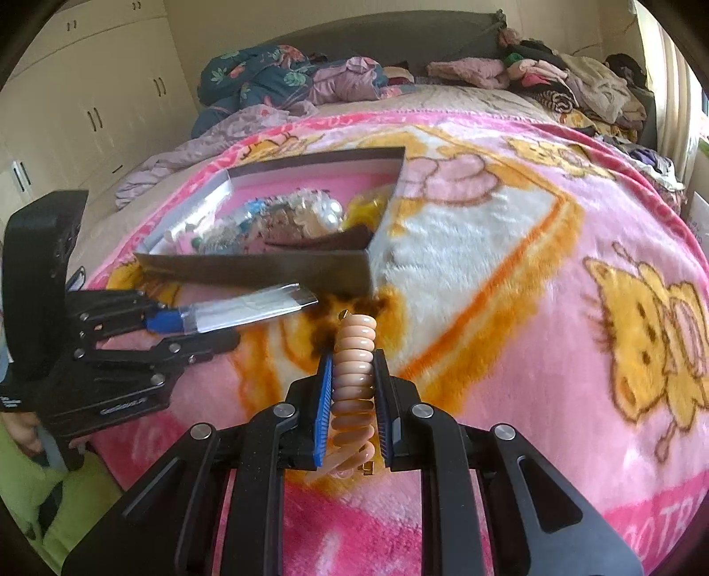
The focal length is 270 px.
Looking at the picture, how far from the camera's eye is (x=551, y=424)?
108mm

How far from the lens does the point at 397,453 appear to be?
0.062 m

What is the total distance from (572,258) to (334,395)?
224 millimetres

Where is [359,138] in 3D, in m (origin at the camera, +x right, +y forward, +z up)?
(0.014, 0.478, 0.302)

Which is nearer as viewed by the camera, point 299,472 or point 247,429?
point 247,429

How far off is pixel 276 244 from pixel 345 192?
0.133 meters

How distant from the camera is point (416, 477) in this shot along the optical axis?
11.4 centimetres

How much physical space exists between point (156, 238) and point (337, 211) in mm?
257

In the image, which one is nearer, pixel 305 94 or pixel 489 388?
pixel 489 388

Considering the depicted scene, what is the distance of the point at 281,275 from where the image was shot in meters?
0.200

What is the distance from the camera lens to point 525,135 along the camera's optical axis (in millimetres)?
426

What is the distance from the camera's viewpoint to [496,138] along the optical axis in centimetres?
41.1

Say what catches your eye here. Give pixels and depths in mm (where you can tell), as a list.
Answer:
- peach spiral coil band [355, 346]
- box [266, 266]: 195 mm
- bag [253, 308]: 183 mm

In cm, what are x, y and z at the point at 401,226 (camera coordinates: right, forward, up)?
(4.7, 25.4, 6.3)

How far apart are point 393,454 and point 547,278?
18.3 centimetres

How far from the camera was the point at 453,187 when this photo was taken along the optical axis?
0.290 meters

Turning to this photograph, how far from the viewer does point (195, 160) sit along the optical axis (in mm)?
819

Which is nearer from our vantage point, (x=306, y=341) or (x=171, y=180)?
(x=306, y=341)
